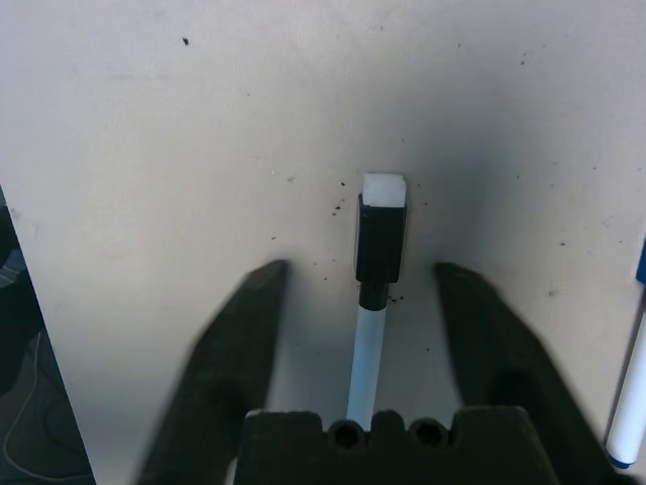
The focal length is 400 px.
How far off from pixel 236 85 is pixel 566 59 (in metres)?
0.08

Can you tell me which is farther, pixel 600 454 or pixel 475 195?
pixel 475 195

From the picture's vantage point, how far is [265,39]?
0.10 metres

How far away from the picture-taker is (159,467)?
6.2 centimetres

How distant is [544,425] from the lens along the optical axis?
0.231ft

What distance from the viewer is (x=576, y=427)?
0.07 metres

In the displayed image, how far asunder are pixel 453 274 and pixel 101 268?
0.11m

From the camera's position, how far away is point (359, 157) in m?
0.11

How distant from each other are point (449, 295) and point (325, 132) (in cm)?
5.6

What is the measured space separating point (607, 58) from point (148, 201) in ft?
0.42

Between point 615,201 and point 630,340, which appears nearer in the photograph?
point 615,201

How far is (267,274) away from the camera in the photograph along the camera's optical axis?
0.11 metres

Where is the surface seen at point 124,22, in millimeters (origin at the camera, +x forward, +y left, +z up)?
(97, 48, 54)

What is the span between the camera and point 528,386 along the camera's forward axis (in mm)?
76

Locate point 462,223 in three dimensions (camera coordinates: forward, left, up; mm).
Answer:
(116, -42, 5)

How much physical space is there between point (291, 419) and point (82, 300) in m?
0.10

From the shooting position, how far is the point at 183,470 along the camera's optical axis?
62 millimetres

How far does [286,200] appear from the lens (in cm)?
11.5

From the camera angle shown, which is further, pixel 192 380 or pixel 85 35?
pixel 85 35

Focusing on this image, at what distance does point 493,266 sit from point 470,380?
0.142 feet

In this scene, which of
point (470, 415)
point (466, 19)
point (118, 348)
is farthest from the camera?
point (118, 348)

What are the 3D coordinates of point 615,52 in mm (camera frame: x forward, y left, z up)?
(97, -73, 47)

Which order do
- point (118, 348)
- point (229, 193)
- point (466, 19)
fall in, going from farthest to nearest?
point (118, 348) > point (229, 193) > point (466, 19)
